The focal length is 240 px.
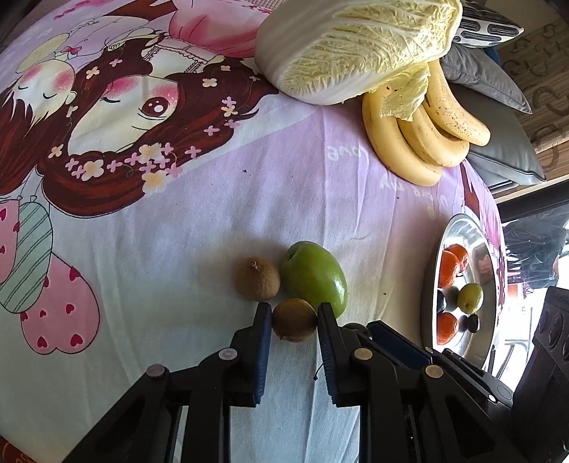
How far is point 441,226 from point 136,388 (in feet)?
1.041

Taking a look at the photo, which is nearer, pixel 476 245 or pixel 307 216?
pixel 307 216

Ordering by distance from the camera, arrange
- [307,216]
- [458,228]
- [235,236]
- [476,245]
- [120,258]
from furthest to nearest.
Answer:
[476,245]
[458,228]
[307,216]
[235,236]
[120,258]

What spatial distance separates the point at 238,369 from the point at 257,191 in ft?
0.371

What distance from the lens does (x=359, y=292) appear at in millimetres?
174

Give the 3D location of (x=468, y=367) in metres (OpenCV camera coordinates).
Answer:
(0.131, 0.094, 0.109)

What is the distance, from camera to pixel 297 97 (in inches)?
7.32

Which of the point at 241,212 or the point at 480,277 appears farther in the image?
the point at 480,277

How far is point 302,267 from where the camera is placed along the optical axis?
130mm

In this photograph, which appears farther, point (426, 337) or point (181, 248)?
point (426, 337)

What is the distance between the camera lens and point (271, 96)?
7.31 inches

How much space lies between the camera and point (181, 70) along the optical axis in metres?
0.151

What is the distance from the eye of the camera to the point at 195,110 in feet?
0.495

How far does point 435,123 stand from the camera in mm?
201

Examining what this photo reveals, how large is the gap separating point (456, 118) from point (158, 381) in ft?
0.983

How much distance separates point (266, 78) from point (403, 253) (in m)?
0.210

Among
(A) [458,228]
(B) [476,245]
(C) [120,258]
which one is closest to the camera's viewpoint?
(C) [120,258]

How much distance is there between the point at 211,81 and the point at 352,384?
0.214m

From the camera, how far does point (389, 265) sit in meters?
0.193

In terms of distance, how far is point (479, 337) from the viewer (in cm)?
24.3

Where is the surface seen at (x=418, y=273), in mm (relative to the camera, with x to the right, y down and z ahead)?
(136, 41, 210)

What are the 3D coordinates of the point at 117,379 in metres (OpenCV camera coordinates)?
(-0.096, 0.080, 0.089)

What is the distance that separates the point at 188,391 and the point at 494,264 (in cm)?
52.1
